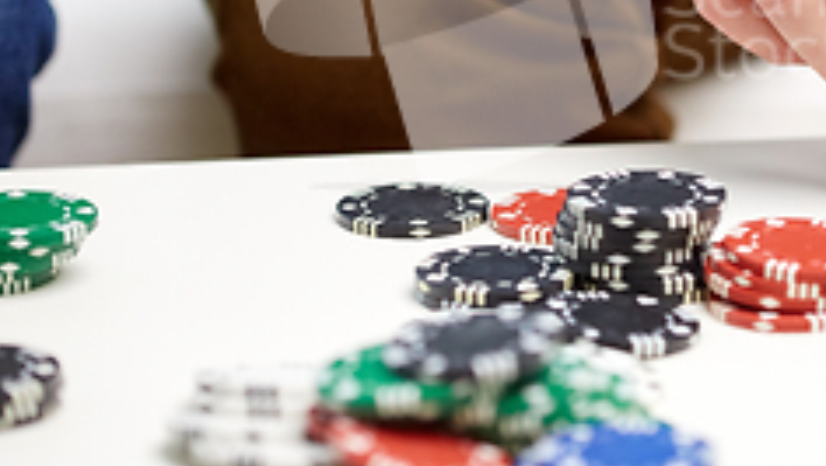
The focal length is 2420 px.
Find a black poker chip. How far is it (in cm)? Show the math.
Location: (477, 345)
Endpoints: (383, 355), (565, 334)
Span in pixels = sqrt((565 - 383)**2 + (355 - 334)**2) = 183 px
True span ~ 3.8 cm
Depth = focal length * true span / span in pixels = 2420 * 3.8 / 183 = 50.3 cm
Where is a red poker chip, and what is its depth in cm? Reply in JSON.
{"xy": [421, 460], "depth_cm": 48.0}
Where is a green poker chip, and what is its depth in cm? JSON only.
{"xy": [19, 222], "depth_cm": 60.5}
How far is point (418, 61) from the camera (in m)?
0.820
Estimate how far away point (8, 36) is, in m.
0.804
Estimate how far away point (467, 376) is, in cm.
49.1
